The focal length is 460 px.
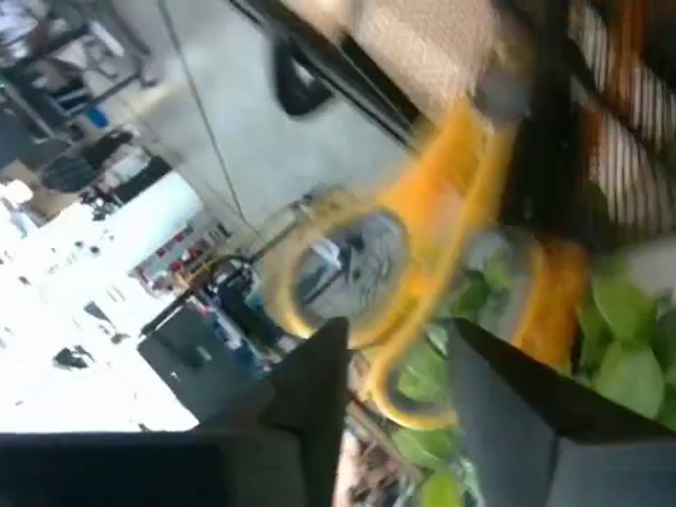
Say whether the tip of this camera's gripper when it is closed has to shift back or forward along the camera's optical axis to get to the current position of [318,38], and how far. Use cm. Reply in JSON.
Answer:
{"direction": "forward", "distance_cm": 21.6}

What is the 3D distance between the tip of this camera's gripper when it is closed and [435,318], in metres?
0.01

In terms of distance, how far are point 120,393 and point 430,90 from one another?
14.637ft

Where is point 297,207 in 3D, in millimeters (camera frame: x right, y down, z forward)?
(-275, -317, 3183)

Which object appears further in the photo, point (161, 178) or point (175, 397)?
point (161, 178)

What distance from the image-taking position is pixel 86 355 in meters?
4.16

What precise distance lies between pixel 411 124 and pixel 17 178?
16.199 feet

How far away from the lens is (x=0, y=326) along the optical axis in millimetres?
4077

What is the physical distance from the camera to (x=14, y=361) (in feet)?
13.28

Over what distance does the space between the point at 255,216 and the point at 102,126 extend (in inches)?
66.32

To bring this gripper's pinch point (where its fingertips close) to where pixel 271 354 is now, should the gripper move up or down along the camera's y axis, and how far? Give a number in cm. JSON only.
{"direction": "down", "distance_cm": 59.4}

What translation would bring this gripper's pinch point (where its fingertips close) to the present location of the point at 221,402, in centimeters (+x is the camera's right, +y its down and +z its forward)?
(-69.1, 84.7, 256.9)

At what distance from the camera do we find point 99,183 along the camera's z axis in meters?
4.39

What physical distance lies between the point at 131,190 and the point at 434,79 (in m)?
4.67

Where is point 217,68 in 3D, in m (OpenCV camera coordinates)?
(-0.721, -1.112, 2.771)

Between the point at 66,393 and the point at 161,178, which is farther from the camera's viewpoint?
the point at 161,178

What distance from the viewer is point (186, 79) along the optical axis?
3201mm

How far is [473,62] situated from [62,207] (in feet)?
15.91

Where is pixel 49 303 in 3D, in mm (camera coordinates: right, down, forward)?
(-2598, 452, 4193)

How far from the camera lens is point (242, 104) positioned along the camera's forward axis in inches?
112.84

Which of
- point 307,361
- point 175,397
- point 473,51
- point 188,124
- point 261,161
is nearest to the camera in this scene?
point 307,361

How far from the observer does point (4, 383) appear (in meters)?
4.00

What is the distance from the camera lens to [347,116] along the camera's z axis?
211.4cm

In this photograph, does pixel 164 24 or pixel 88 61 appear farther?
pixel 88 61

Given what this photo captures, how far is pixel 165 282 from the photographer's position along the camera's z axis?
4416mm

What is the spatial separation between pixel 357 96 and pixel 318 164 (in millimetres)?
2386

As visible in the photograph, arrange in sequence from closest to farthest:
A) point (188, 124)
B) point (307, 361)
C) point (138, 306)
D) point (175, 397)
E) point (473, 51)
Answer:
point (307, 361), point (473, 51), point (175, 397), point (188, 124), point (138, 306)
